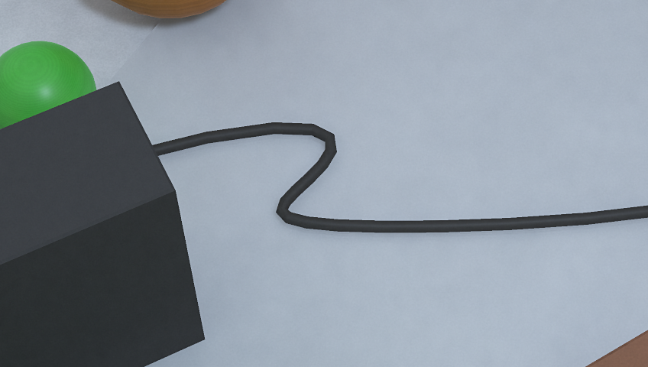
Range to the point at <222, 318>? A rough figure will do.
=> The distance from the camera to the point at <222, 318> is 0.52 m.
Camera distance of the point at <524, 21>? A rough figure will do.
=> The distance between the lens and the point at <524, 21> is 0.58 m.
Of the two, the point at <69, 176> and the point at <166, 42>, which is closest to the camera?
=> For the point at <69, 176> versus the point at <166, 42>, closer to the camera is the point at <69, 176>.
How far from the camera would you say the point at <8, 215> is? A rough figure will do.
=> The point at <8, 215> appears at a camera distance of 0.42 m.
In this picture, how far from the camera is the point at <408, 53>? A rough figure will do.
=> Looking through the camera, the point at <408, 53> is about 0.57 m away.
Work out how far the point at <441, 225> is from the camera's viewpoint. A rough figure will do.
=> The point at <441, 225> lies at roughly 0.53 m from the camera.
How far from the point at <441, 225> is the point at <222, 318>? A rough figure will do.
=> The vector from the point at <222, 318> to the point at <441, 225> has a length of 0.08 m.
What's the distance between the point at <166, 42> and the point at <8, 215>? A rough figure will do.
=> A string stretched from the point at <166, 42> to the point at <8, 215> would measure 0.17 m.
